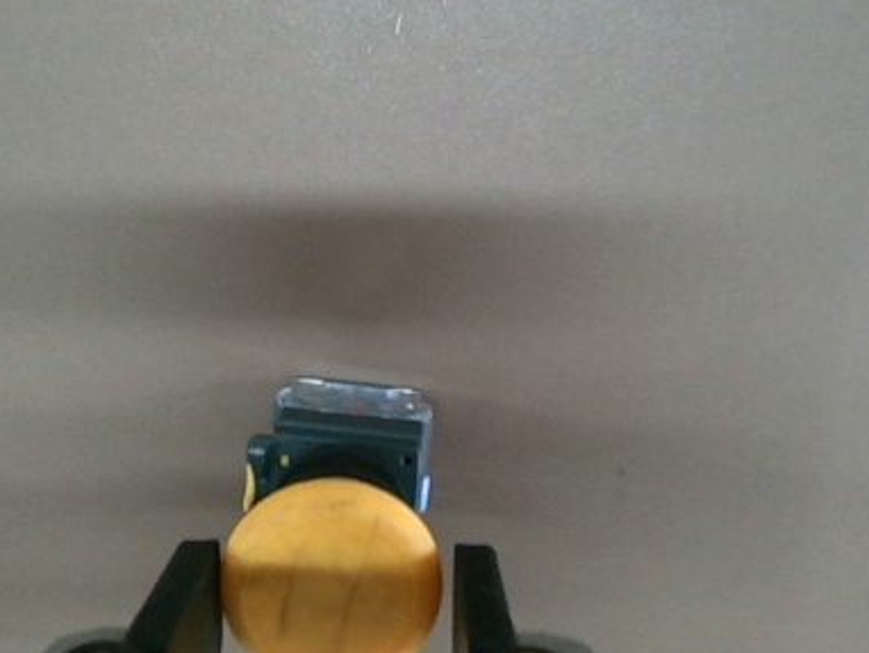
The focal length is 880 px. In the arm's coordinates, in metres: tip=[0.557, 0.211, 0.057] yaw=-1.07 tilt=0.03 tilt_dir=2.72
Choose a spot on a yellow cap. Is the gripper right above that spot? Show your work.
Yellow cap: at (330, 567)
Spot straight below the gripper: (341, 597)
Offset right in the picture ≈ 0.000 m
Offset up in the picture ≈ 0.013 m
Picture right, in the arm's axes = (cos(yaw), sin(yaw)) = (cos(-1.07), sin(-1.07)) = (0.480, -0.877)
Picture up, in the arm's axes = (-sin(yaw), cos(yaw)) = (0.877, 0.480)
Move = offset right * picture right + offset up * picture up = 0.000 * (0.480, -0.877) + 0.013 * (0.877, 0.480) = (0.011, 0.006) m
New position = tip + move = (0.557, 0.211) + (0.011, 0.006) = (0.568, 0.217) m
Length of the move = sqrt(0.011^2 + 0.006^2) = 0.013 m
Lined up (within 0.02 m)? 0.013 < 0.02, so yes
